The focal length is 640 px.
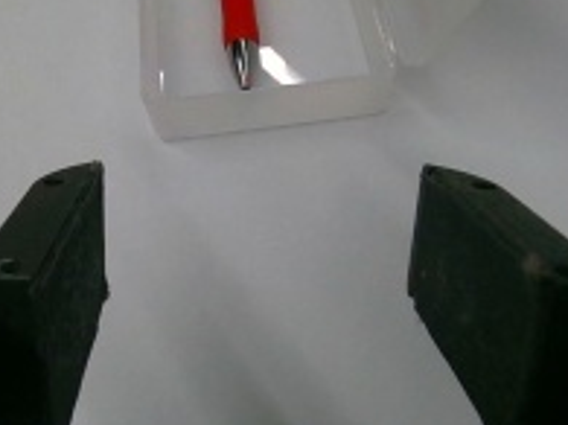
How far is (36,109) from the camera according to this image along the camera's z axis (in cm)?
19.5

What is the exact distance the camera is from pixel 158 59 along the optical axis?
201mm

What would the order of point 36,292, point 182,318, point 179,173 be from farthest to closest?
point 179,173, point 182,318, point 36,292

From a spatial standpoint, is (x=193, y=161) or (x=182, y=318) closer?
(x=182, y=318)

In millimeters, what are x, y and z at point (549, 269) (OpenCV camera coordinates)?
(29, 6, 75)

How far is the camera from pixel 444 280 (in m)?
0.096

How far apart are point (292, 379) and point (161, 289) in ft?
0.133

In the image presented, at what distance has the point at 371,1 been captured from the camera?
205mm

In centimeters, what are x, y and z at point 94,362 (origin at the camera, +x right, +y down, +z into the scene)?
(-4.8, 3.8, 15.7)

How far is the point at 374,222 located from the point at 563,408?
9.8cm

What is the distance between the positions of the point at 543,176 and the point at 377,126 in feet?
0.150

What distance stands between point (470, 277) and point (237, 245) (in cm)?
9.1

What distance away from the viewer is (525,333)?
0.077 metres

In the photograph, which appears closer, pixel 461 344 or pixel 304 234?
pixel 461 344

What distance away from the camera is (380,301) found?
0.165 m

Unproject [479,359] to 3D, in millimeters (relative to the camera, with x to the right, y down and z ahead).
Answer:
(25, 19, 87)

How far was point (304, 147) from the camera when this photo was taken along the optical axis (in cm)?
18.6

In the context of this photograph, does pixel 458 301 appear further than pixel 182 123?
No

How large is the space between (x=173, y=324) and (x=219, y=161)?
0.164 ft

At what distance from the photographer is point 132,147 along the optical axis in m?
0.187

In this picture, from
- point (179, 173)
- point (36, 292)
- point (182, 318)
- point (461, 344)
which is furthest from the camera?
point (179, 173)

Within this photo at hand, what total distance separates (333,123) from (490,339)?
0.115 m

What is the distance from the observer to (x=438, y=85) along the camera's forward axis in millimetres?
196
